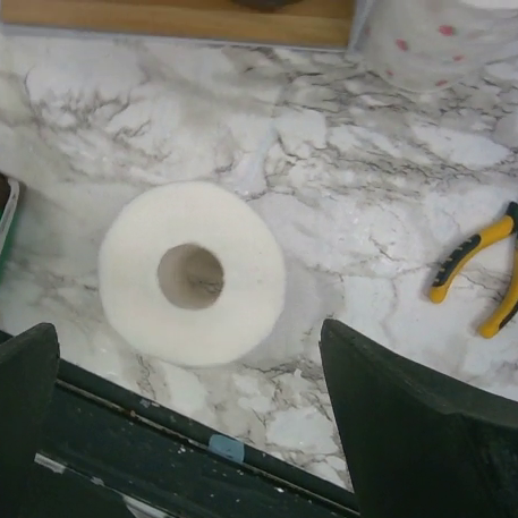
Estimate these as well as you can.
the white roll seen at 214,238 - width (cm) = 10.8
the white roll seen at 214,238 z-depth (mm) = 256
